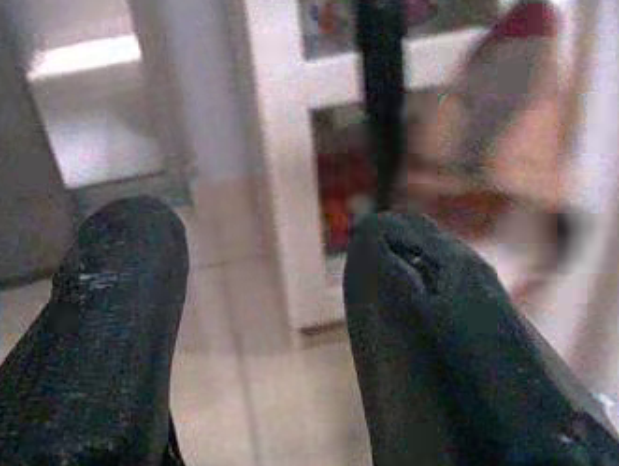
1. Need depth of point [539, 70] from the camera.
35.8 centimeters
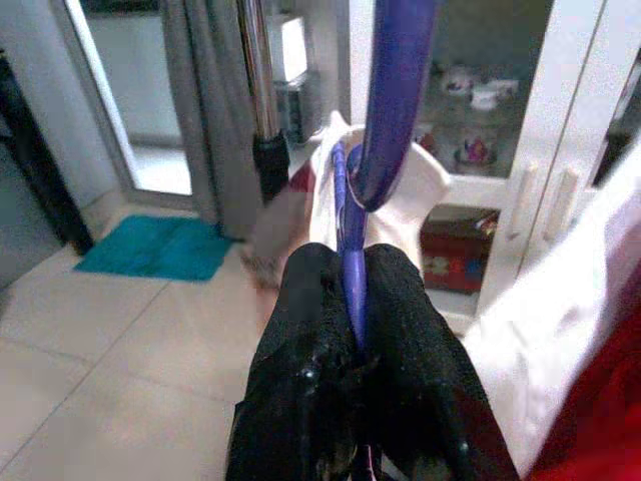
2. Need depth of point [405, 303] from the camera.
6.9 centimeters
